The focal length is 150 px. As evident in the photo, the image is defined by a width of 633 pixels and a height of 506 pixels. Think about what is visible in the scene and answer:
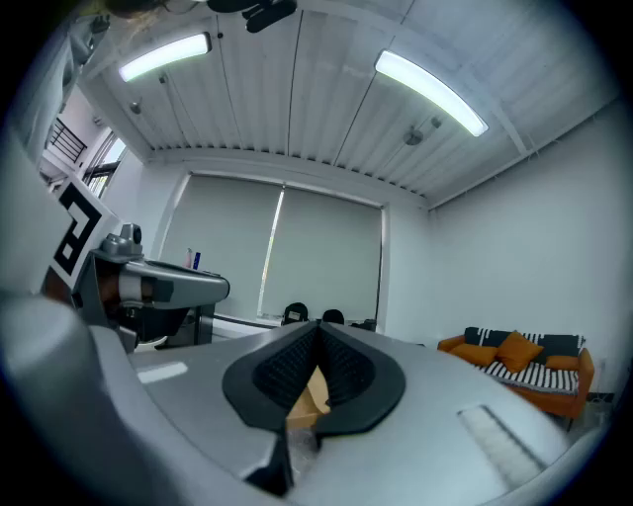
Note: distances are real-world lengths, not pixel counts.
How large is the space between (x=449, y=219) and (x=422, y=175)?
3.060 ft

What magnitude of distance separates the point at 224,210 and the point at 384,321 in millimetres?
2939

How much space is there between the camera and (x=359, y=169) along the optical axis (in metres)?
2.177

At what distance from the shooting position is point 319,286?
211.8 cm

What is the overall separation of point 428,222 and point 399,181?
1031 mm

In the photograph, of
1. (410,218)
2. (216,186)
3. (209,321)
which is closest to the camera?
(209,321)

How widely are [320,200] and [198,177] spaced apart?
2178 mm

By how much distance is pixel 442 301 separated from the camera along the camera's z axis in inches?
80.25

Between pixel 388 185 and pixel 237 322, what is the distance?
3204mm

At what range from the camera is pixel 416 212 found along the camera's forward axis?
2.480 metres

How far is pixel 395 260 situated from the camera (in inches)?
86.22

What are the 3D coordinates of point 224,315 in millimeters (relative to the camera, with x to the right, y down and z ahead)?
(-1336, 906, 1781)

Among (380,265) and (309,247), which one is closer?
(309,247)

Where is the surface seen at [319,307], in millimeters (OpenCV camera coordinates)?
(2, 818, 2062)

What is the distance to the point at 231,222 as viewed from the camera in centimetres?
199.8

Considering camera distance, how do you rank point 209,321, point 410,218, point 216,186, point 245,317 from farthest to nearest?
1. point 410,218
2. point 216,186
3. point 245,317
4. point 209,321

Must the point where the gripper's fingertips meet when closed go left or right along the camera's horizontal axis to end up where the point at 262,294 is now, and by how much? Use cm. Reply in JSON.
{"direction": "left", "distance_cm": 77.8}

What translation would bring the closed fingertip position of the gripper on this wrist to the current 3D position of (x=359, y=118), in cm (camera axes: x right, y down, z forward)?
(45.3, -155.2, 121.8)

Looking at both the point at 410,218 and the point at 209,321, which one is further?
the point at 410,218

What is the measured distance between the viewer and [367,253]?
2361 mm

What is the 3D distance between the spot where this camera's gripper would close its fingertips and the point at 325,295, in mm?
2093

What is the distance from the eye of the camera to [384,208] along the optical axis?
2.515m

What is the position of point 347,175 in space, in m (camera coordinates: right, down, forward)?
(0.437, -1.191, 2.186)

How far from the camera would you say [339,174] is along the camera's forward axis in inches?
85.02

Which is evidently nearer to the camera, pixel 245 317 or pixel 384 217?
pixel 245 317

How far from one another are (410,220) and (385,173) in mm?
952

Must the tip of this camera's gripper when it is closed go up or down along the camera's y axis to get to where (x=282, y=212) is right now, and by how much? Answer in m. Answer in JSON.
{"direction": "up", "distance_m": 0.628}
